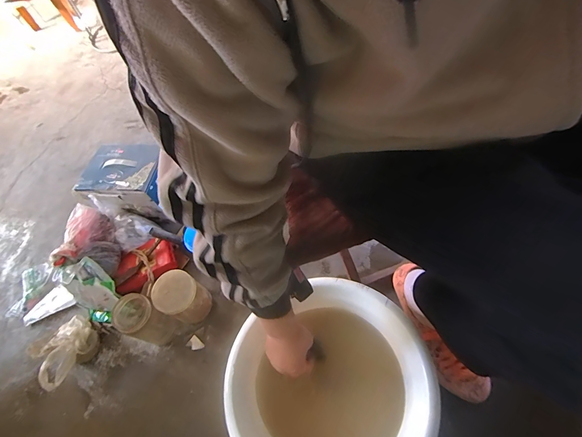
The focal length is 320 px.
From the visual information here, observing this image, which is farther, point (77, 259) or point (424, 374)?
point (77, 259)

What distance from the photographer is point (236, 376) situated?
51.3 cm

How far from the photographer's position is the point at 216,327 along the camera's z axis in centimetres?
68.4

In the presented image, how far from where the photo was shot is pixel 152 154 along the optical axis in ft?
2.615

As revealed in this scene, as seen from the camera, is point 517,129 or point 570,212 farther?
point 570,212

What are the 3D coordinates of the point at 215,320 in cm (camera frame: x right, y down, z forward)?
(-16.4, 22.3, 69.0)

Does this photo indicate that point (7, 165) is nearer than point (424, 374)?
No

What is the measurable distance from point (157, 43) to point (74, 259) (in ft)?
2.279

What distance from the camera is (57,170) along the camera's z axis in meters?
1.034

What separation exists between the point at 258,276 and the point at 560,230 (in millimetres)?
409

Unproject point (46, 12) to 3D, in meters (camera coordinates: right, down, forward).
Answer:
(-1.234, -1.042, 1.601)

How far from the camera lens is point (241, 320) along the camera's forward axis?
680 mm

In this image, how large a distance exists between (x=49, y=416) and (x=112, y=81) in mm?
1229

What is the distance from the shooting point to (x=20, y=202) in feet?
3.215

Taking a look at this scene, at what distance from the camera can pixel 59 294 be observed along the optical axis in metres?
0.763

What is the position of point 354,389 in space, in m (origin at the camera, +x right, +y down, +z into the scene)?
(0.118, 0.317, 0.587)

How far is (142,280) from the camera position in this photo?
2.396 ft

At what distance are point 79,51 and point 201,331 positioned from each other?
4.836 ft

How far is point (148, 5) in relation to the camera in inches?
5.79

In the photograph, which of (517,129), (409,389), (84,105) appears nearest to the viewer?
(517,129)

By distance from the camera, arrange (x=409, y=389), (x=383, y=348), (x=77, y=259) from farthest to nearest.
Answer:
(x=77, y=259)
(x=383, y=348)
(x=409, y=389)

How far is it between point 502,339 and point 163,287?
0.579 meters

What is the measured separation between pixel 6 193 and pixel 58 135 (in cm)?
25.8
